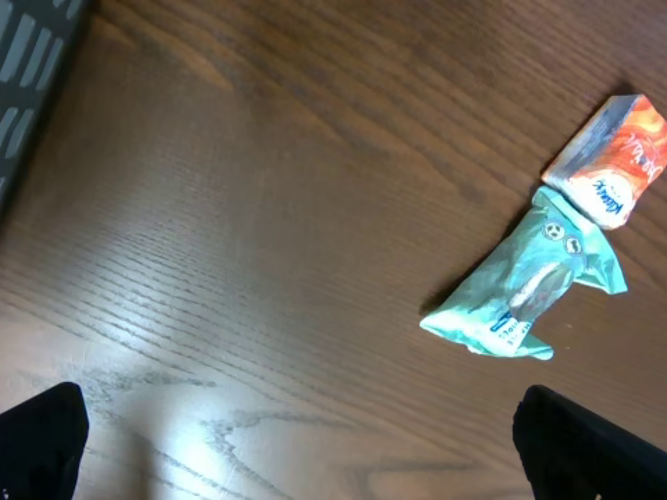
the orange packet seen at (x=626, y=145) est. width: 0.073 m
